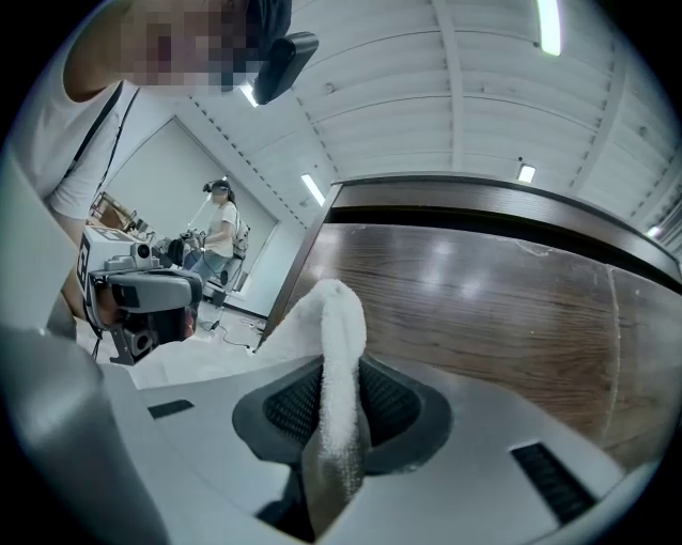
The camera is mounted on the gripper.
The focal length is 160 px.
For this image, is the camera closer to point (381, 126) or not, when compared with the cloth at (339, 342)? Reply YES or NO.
NO
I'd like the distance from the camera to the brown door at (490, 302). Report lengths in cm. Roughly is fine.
10 centimeters
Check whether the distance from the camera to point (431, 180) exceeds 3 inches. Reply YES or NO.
YES
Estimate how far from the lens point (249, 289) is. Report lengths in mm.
3932 millimeters
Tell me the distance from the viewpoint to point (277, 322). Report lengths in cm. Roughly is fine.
18 centimeters
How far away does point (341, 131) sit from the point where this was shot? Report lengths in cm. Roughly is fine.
191 centimeters
